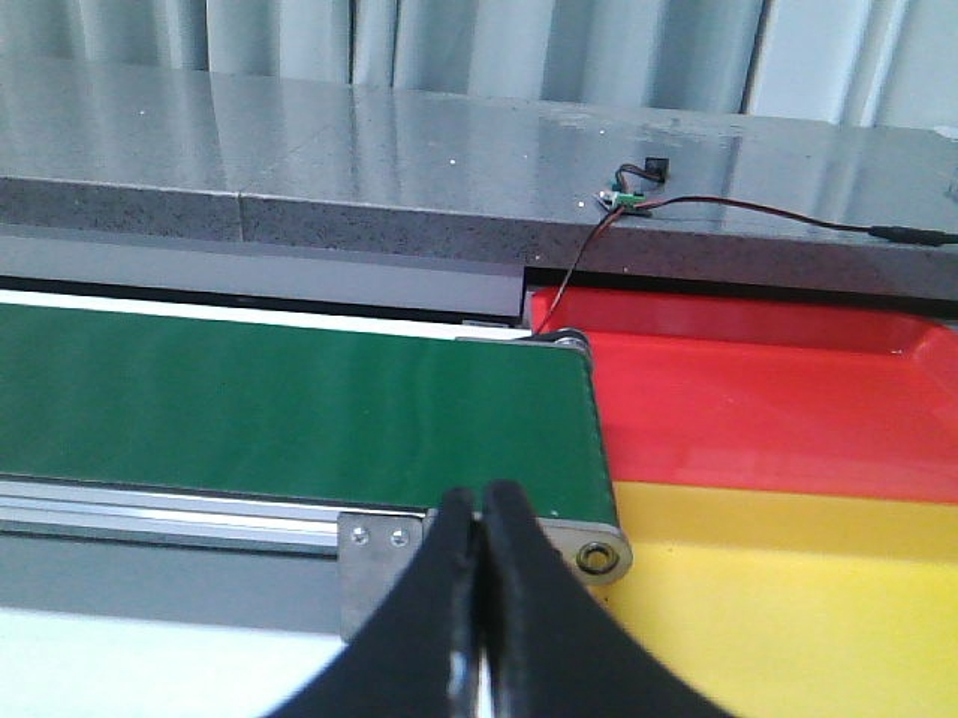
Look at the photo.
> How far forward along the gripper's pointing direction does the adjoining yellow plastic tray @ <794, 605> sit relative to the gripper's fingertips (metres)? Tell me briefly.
0.185 metres along the approach axis.
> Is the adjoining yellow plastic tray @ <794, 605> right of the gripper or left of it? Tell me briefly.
Right, that's it.
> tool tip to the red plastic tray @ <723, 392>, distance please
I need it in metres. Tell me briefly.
Close to 0.447 metres.
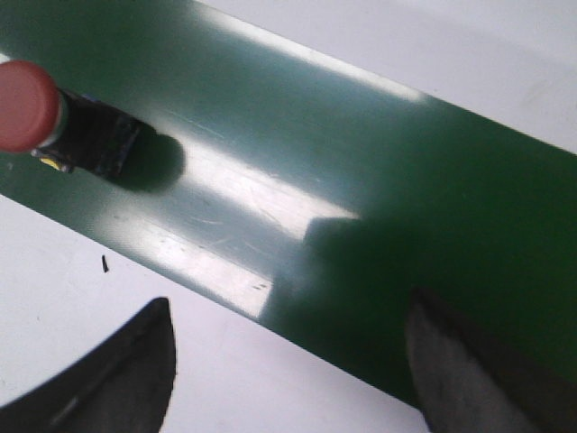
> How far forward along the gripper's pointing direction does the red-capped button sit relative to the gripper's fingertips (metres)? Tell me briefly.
0.082 metres along the approach axis.
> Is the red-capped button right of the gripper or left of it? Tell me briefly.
Left, that's it.
